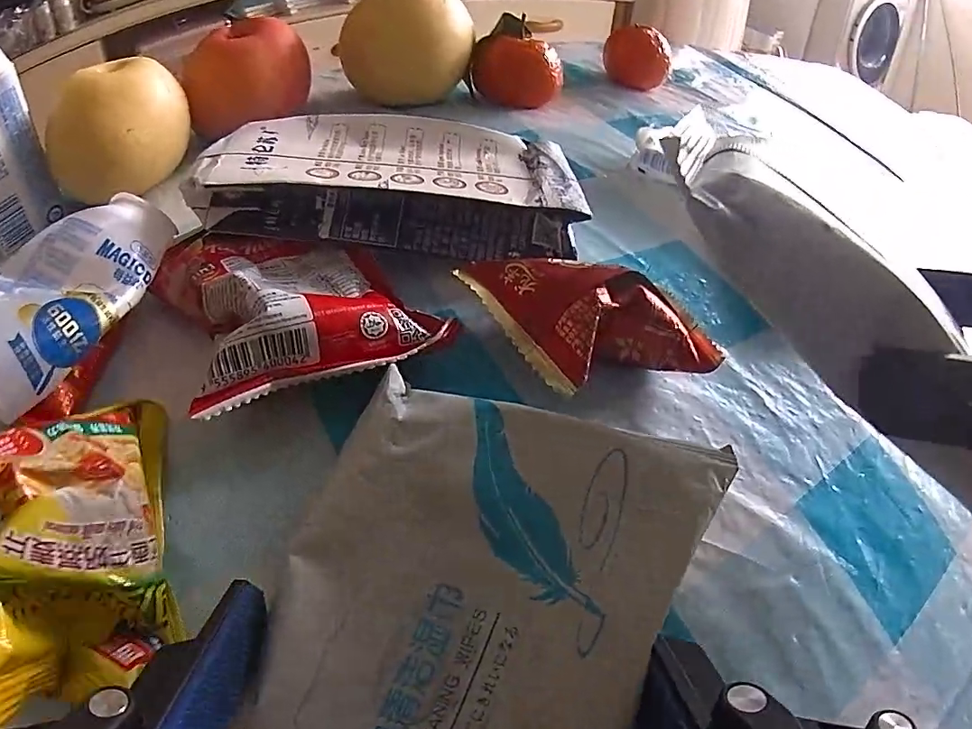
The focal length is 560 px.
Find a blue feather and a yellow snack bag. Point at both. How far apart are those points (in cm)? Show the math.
Blue feather: at (519, 524), depth ≈ 10.9 cm
Yellow snack bag: at (62, 601), depth ≈ 9.8 cm
Difference in the image plane ≈ 10.0 cm
Depth difference = 10.9 − 9.8 = 1.1 cm
Total distance = √(difference in the image plane² + depth difference²) = √(10.0² + 1.1²) = 10.1 cm
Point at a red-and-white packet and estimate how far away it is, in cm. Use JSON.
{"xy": [293, 312], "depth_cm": 14.1}
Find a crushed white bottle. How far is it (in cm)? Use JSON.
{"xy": [27, 320], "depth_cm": 12.4}
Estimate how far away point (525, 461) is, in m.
0.11
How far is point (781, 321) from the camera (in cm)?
9.2
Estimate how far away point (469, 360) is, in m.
0.17
